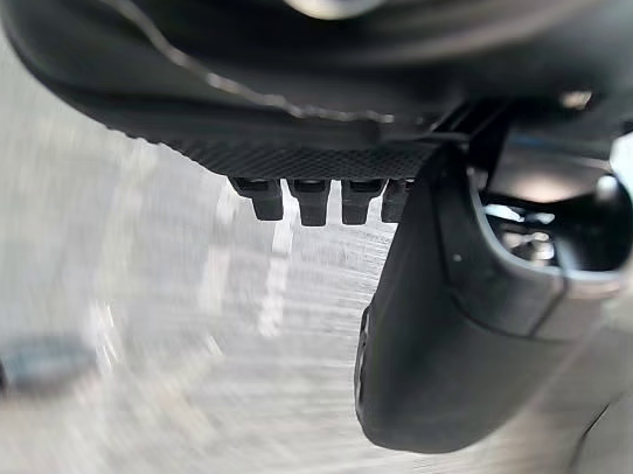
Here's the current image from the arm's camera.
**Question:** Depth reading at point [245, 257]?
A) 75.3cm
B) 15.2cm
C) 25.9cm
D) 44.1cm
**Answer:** A

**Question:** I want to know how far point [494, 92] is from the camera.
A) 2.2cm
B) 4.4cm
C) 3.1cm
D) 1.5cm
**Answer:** B

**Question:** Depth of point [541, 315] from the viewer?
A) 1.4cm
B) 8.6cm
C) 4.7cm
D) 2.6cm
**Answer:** C

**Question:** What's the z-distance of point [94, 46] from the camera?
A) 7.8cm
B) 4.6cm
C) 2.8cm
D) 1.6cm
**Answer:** B

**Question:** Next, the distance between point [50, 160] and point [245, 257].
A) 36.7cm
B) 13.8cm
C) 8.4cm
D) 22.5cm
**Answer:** A

